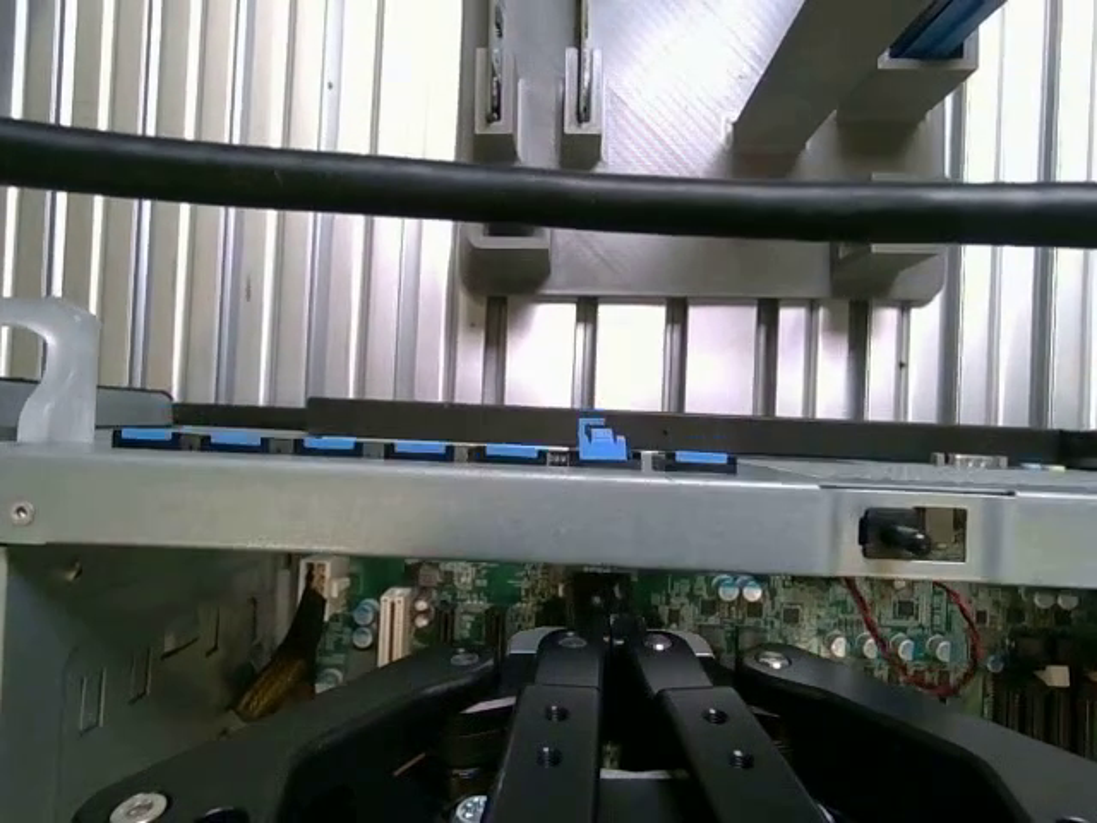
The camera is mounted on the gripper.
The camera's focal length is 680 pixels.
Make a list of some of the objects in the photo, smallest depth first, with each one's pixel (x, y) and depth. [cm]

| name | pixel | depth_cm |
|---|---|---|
| gray metal bracket | [770, 516] | 12.2 |
| blue plastic clip | [127, 434] | 14.6 |
| blue plastic clip | [513, 451] | 14.6 |
| blue plastic clip | [326, 443] | 14.8 |
| blue plastic clip | [419, 448] | 14.8 |
| blue plastic clip | [228, 438] | 14.9 |
| white plastic hook | [62, 407] | 15.3 |
| blue plastic clip | [597, 441] | 15.7 |
| gray metal bracket | [791, 90] | 24.1 |
| red wire | [974, 640] | 26.7 |
| green circuit board | [732, 612] | 27.1 |

